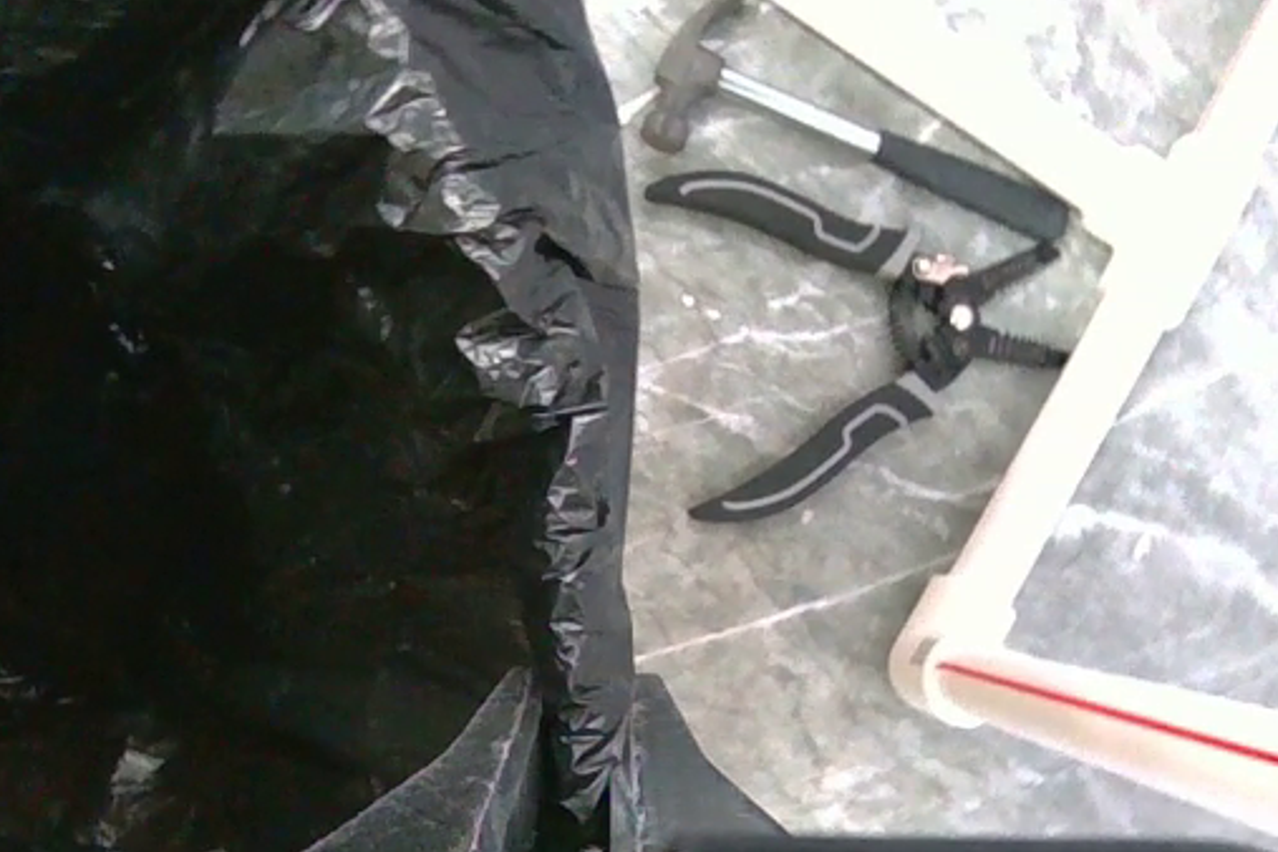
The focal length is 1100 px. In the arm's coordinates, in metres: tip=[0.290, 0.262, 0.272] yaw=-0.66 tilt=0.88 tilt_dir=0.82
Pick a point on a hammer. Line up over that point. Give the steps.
Hammer: pixel (805, 112)
Spot straight below the gripper: (590, 696)
Gap right in the picture ≈ 0.095 m
Gap up in the picture ≈ 0.185 m
Picture right, in the arm's axes = (cos(yaw), sin(yaw)) = (cos(-0.66), sin(-0.66)) = (0.790, -0.613)
Picture up, in the arm's axes = (-sin(yaw), cos(yaw)) = (0.613, 0.790)
Move = gap right · picture right + gap up · picture up = 0.095 · (0.790, -0.613) + 0.185 · (0.613, 0.790) = (0.188, 0.088) m
Goal = tip + move = (0.290, 0.262) + (0.188, 0.088) = (0.478, 0.350) m
Distance to move = √(0.188² + 0.088²) = 0.208 m
Lined up already (within 0.02 m)? 0.208 ≥ 0.02, so no
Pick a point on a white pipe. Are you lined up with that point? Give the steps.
White pipe: pixel (1145, 331)
Spot straight below the gripper: (590, 696)
Gap right in the picture ≈ 0.223 m
Gap up in the picture ≈ 0.105 m
Picture right, in the arm's axes = (cos(yaw), sin(yaw)) = (cos(-0.66), sin(-0.66)) = (0.790, -0.613)
Picture up, in the arm's axes = (-sin(yaw), cos(yaw)) = (0.613, 0.790)
Move = gap right · picture right + gap up · picture up = 0.223 · (0.790, -0.613) + 0.105 · (0.613, 0.790) = (0.241, -0.054) m
Goal = tip + move = (0.290, 0.262) + (0.241, -0.054) = (0.531, 0.208) m
Distance to move = √(0.241² + (-0.054)²) = 0.247 m
Lined up (within 0.02 m)? 0.247 ≥ 0.02, so no
